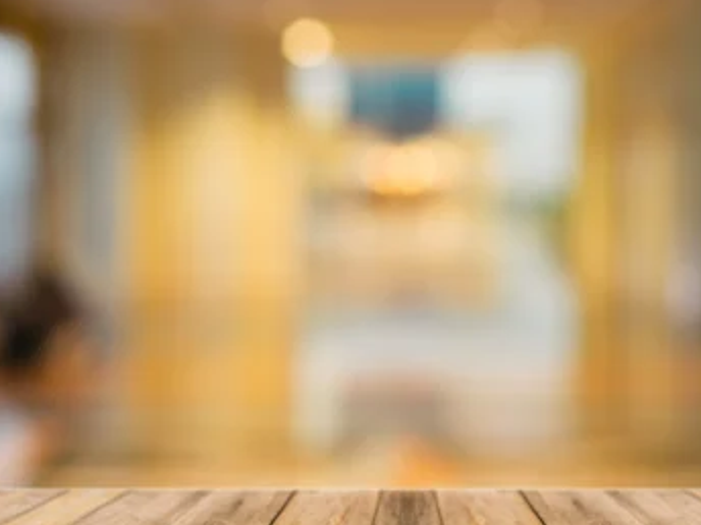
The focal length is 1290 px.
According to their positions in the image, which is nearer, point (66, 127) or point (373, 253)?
point (66, 127)

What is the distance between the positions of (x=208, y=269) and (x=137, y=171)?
1464mm

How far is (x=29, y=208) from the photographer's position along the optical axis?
50.0ft

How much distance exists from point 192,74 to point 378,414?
9783 mm

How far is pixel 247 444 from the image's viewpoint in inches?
241

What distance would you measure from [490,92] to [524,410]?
23003mm

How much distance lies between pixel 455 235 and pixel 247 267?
43.2 ft

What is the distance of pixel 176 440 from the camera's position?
6.26 meters

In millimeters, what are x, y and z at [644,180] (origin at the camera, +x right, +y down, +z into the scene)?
(3556, -998, 15538)

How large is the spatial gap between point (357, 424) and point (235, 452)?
94 centimetres

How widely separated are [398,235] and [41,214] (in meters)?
14.2

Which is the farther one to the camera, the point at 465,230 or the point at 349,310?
the point at 465,230

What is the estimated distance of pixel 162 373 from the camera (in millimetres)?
9164

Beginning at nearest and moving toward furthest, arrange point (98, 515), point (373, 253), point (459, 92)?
point (98, 515)
point (373, 253)
point (459, 92)

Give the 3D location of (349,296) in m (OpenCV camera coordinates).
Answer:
(-0.01, 0.45, 17.42)

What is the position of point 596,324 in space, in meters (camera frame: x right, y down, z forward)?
(2.42, 0.61, 12.68)

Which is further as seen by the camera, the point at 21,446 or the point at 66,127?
the point at 66,127

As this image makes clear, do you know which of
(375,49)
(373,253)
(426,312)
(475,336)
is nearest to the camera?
(475,336)

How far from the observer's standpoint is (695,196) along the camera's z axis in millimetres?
13584

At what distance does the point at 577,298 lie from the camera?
54.0 ft

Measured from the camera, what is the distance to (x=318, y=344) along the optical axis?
10990mm

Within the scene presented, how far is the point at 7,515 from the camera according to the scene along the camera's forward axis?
1838mm

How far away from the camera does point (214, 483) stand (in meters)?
5.13
